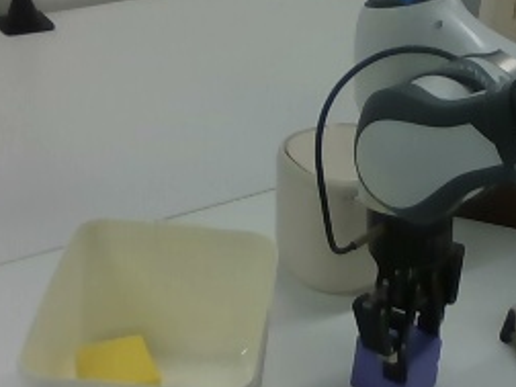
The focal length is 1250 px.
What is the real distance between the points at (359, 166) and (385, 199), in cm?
3.1
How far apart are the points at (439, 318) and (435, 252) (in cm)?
11.6
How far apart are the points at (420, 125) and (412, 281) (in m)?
0.258
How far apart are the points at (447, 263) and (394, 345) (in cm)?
9.6
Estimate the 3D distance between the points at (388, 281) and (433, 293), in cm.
6.3
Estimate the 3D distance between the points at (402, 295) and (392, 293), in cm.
1.4
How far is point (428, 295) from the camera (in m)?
1.118
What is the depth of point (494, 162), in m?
0.826
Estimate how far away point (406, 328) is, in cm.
109.3
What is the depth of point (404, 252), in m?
1.048
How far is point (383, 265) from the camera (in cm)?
106.4
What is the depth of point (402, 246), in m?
1.046
